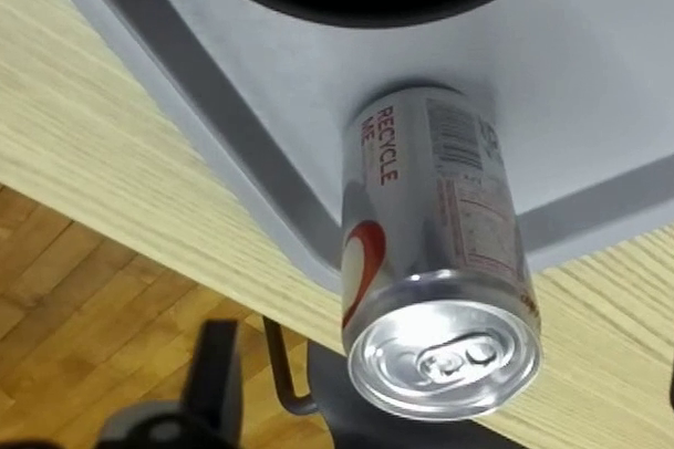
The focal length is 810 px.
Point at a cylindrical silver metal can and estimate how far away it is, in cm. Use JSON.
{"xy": [438, 300], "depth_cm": 21.2}
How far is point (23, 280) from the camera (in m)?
1.392
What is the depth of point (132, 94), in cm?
29.2
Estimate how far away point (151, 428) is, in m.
0.115
